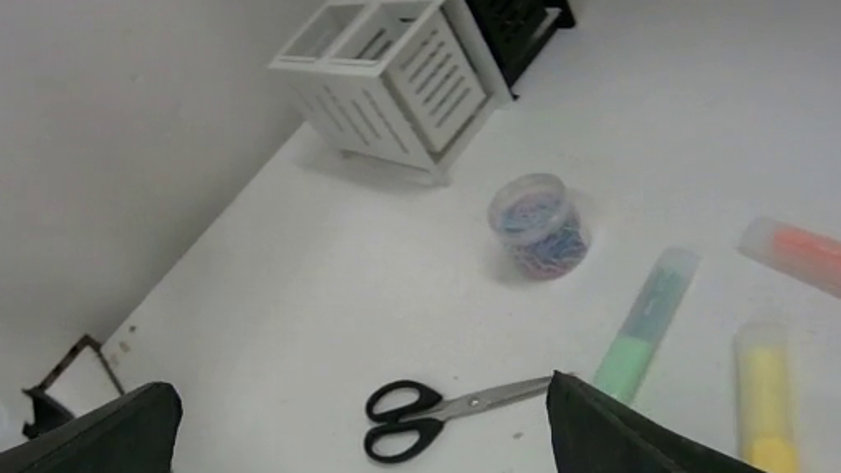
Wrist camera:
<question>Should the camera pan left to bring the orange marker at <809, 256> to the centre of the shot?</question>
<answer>No</answer>
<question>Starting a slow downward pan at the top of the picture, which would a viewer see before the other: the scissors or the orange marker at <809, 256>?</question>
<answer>The orange marker</answer>
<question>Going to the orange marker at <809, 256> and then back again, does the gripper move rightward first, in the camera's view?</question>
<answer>Yes</answer>
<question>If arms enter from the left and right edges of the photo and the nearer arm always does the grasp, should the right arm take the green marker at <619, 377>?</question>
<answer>Yes</answer>
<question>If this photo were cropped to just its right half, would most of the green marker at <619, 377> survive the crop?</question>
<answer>Yes</answer>
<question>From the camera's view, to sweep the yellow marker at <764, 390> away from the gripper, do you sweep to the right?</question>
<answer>Yes</answer>
